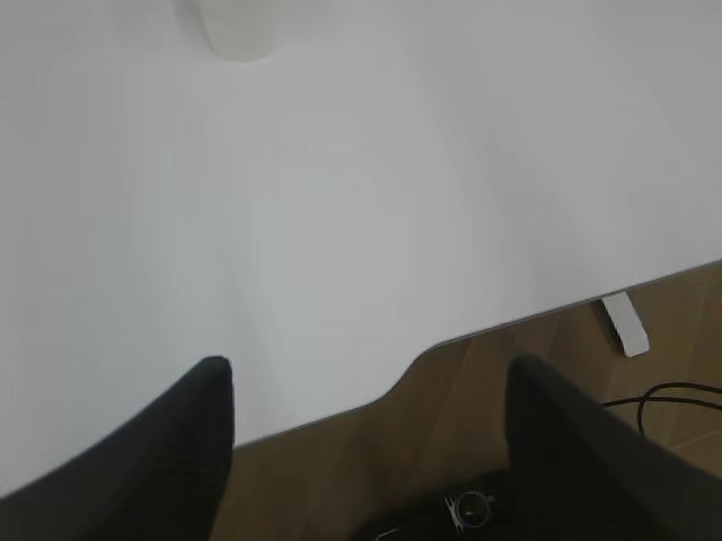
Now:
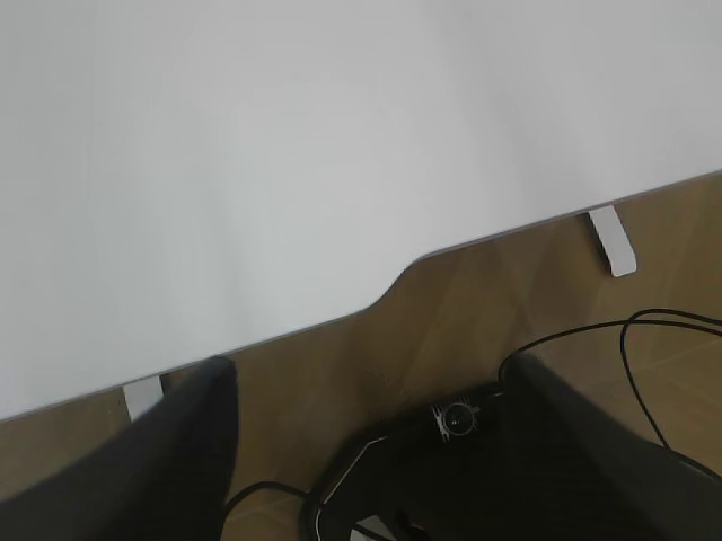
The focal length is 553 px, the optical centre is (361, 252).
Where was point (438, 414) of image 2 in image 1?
[451, 504]
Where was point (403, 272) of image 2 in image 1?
[412, 363]
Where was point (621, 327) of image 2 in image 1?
[637, 404]
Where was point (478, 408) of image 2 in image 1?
[493, 498]
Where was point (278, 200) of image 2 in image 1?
[290, 292]
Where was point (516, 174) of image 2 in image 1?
[520, 265]
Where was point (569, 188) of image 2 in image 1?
[573, 279]
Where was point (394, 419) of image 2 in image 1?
[406, 509]
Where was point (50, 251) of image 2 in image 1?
[69, 346]
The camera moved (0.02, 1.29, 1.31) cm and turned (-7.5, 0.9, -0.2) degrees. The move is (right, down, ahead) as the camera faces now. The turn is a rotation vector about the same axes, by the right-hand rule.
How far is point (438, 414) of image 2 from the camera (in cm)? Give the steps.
Match in image 1: (451, 504)
Lens distortion: small
Without the rotation = (451, 504) rotated by (7.5, -0.9, 0.2) degrees = (437, 421)
Disparity in y = 421 - 414 = 7 px, too small to triangulate
Depth by eye ≈ 95.0 cm
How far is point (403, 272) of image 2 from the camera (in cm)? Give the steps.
Match in image 1: (412, 363)
Lens distortion: small
Without the rotation = (412, 363) rotated by (7.5, -0.9, 0.2) degrees = (402, 289)
Disparity in y = 289 - 272 = 17 px
Pixels from centre = 289 - 252 = 37 px
Depth = (focal length * move down - pixels from centre * move ahead) / disparity = (553 * 1.29 - 37 * 1.31) / 17 = (713.37 - 48.47) / 17 = 664.9 / 17 = 39.1 cm
